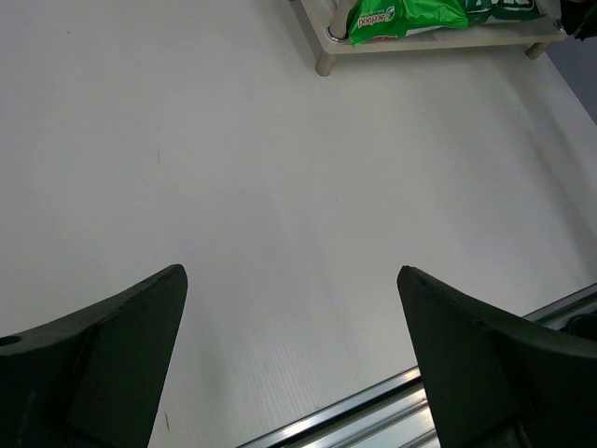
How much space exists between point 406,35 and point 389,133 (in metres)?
0.139

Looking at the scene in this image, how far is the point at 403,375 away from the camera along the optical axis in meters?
0.395

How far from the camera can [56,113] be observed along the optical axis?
40.9cm

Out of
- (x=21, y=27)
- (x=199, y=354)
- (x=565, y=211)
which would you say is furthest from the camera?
(x=565, y=211)

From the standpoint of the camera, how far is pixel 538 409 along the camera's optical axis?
65mm

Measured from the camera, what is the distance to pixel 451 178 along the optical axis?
52.5 cm

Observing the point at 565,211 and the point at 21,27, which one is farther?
the point at 565,211

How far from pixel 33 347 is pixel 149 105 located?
435 millimetres

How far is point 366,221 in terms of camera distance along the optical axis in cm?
45.9

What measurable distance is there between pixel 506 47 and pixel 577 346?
2.631ft

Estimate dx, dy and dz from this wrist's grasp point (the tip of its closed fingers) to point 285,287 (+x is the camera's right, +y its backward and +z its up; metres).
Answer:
(-0.014, -0.251, -0.046)

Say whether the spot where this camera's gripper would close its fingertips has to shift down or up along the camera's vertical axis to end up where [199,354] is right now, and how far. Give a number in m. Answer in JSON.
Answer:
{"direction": "down", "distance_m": 0.104}

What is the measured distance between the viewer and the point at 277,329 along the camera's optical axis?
0.381m

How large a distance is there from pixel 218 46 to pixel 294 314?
1.255 feet

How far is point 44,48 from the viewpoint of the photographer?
43.7cm

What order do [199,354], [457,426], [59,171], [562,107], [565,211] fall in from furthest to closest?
[562,107] > [565,211] > [59,171] > [199,354] > [457,426]

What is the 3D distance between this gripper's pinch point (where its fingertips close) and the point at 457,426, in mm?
77

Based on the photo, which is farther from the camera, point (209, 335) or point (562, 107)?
point (562, 107)

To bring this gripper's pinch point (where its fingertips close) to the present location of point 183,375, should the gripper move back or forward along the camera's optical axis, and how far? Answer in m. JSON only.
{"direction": "forward", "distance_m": 0.192}

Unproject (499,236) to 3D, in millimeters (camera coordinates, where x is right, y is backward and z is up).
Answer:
(279, -506, -13)

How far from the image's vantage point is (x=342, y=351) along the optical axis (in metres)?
0.389

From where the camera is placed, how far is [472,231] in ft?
1.631

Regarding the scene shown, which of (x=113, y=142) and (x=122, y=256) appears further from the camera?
(x=113, y=142)

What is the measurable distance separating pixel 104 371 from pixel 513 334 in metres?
0.093

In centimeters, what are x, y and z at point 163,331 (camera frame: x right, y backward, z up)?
(-4.6, -12.2, -3.5)

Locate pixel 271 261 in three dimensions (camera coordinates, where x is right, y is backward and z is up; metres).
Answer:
(-0.031, -0.407, -0.038)

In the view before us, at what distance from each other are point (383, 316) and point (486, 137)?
0.357 metres
